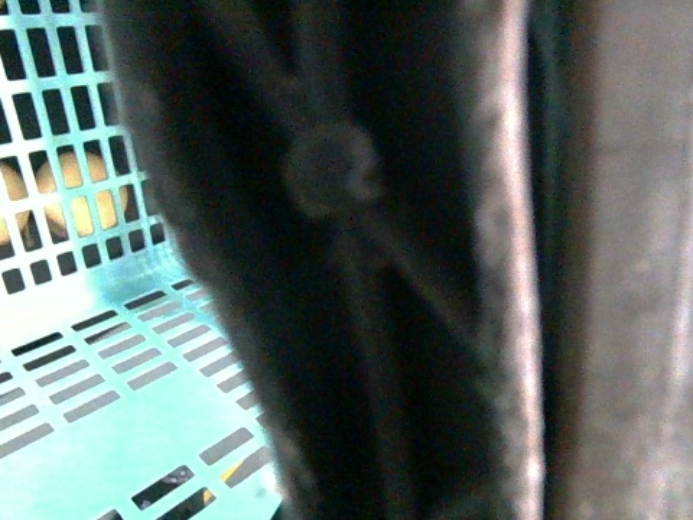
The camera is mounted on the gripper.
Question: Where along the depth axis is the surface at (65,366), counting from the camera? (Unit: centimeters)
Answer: The surface at (65,366) lies at roughly 27.2 centimeters from the camera.

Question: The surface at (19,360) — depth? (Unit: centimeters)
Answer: The surface at (19,360) appears at a camera distance of 27.5 centimeters.

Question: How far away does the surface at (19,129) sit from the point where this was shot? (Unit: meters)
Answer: From where the picture was taken, the surface at (19,129) is about 0.265 meters away.

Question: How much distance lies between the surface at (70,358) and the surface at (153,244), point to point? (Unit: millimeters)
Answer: The distance of the surface at (70,358) from the surface at (153,244) is about 84 millimeters.

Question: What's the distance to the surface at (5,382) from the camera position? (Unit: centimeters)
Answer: The distance between the lens and the surface at (5,382) is 26.3 centimeters.

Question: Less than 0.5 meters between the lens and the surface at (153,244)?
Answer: Yes

